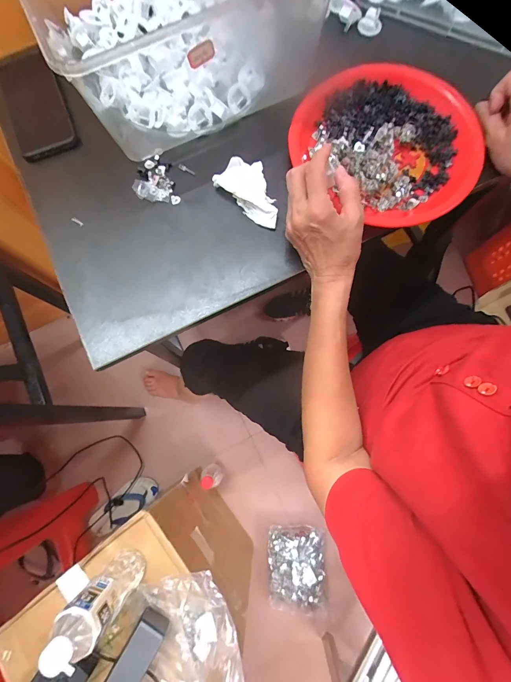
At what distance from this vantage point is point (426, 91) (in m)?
0.400

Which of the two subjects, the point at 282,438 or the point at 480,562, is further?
the point at 282,438

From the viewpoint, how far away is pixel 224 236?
0.389 meters

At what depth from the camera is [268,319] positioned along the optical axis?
1130mm

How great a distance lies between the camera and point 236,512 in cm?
98.7

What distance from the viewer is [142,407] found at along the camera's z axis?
107.8 centimetres

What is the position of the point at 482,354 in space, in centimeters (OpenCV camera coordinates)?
(21.5, 1.2, 29.6)

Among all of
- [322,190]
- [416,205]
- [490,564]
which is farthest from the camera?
[416,205]

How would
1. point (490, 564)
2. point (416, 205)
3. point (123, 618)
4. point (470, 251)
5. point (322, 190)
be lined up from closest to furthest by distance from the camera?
point (490, 564) < point (322, 190) < point (416, 205) < point (123, 618) < point (470, 251)

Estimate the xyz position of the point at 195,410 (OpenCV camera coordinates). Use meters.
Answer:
(-0.211, 0.244, 1.092)

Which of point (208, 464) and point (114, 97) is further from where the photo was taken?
point (208, 464)

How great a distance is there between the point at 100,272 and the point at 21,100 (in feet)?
0.887

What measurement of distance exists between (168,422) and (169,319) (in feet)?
2.616

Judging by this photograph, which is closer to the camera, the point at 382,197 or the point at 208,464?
the point at 382,197

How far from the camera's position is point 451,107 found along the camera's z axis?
1.282 feet

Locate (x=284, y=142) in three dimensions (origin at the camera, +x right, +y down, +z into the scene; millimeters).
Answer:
(37, -254, 399)

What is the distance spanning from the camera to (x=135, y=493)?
3.306ft

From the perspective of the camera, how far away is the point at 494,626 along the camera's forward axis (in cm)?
14.9

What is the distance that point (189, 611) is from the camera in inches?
21.52

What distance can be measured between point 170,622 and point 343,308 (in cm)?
61.3

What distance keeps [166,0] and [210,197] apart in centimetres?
28.5

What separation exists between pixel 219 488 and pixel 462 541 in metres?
0.936

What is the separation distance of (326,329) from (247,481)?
0.830 m
